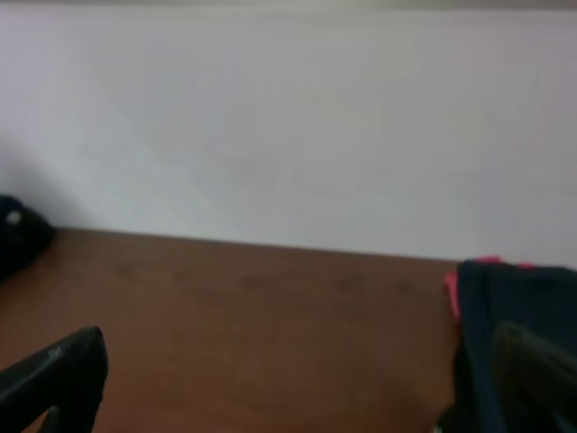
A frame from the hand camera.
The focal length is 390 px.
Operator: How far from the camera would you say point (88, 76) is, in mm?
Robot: 580 mm
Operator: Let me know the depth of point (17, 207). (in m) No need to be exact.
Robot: 0.63 m
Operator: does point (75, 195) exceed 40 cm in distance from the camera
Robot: Yes
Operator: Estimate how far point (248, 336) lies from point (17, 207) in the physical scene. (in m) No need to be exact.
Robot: 0.45 m
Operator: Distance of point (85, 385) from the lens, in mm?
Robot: 88 mm
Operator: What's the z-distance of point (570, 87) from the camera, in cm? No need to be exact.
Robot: 49 cm
